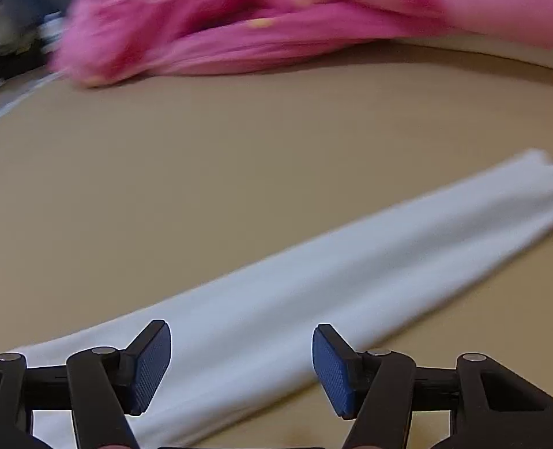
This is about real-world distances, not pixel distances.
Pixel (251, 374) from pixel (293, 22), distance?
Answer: 48.5 centimeters
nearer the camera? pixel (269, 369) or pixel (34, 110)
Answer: pixel (269, 369)
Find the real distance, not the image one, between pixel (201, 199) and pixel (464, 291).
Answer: 25.9 centimeters
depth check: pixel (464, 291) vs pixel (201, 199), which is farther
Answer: pixel (201, 199)
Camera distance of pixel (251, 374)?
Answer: 23.6 centimeters
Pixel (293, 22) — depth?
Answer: 55.2 centimeters
